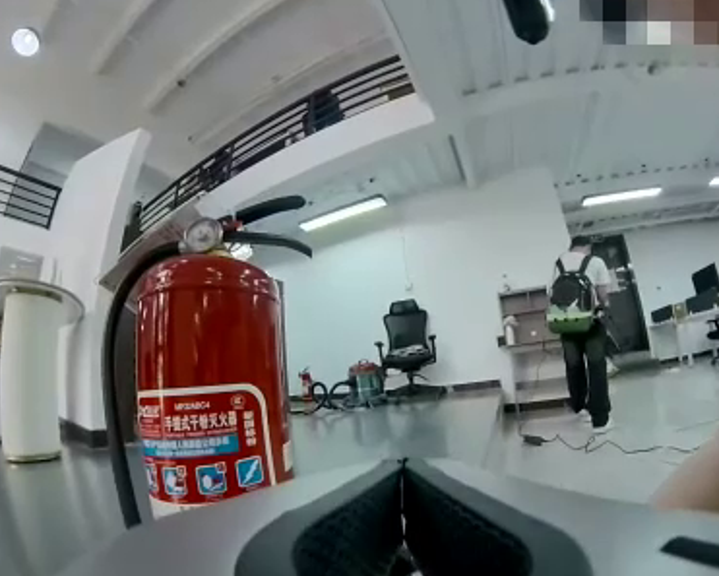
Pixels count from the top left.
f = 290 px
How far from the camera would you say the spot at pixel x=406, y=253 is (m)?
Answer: 3.445
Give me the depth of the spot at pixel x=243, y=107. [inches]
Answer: 178.5
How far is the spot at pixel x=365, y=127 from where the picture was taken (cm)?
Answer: 257.3
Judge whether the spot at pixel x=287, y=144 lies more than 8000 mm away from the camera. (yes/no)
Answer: No
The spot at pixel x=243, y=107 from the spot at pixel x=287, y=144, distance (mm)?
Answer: 2104
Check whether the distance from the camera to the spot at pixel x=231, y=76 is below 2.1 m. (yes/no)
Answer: No
